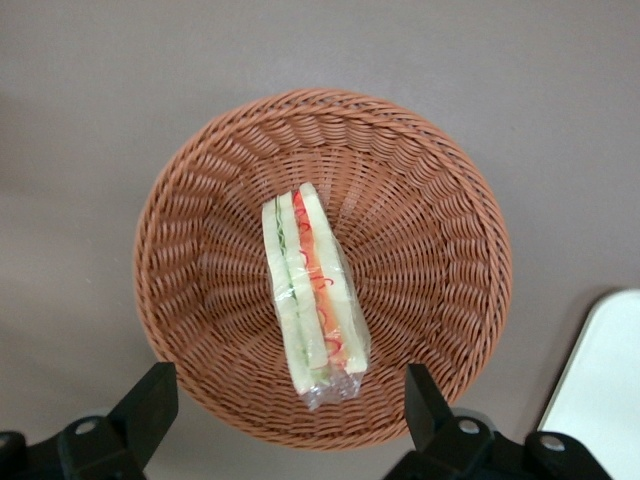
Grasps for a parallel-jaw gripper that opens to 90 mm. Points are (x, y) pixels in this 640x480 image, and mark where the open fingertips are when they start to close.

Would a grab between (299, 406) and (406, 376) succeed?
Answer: No

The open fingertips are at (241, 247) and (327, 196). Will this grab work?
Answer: No

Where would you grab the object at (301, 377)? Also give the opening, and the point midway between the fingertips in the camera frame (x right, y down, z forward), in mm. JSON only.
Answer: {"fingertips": [[271, 343], [373, 294]], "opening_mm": 77, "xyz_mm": [-1, 50, 260]}

